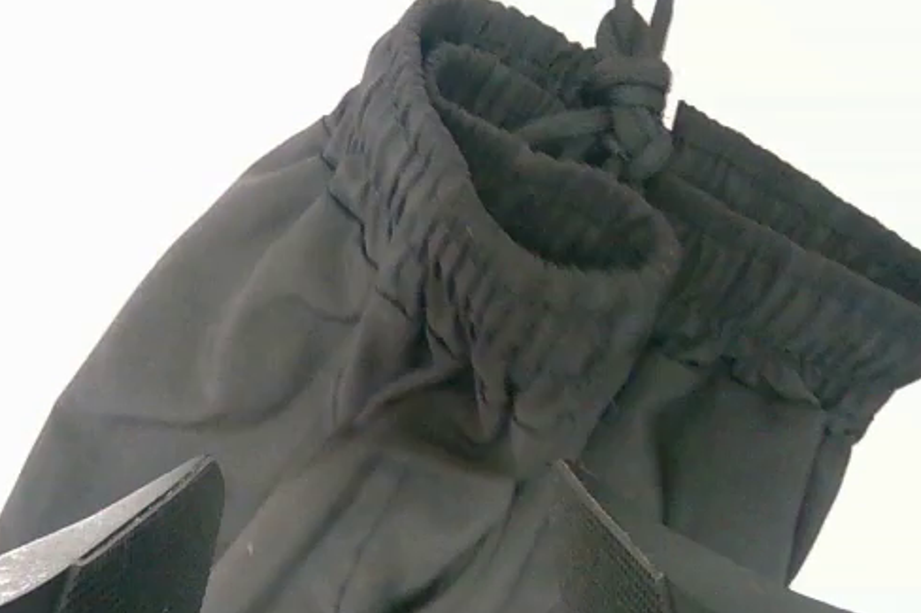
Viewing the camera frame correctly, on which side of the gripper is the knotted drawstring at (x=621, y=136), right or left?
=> right
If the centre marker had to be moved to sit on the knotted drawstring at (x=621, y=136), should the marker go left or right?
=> right
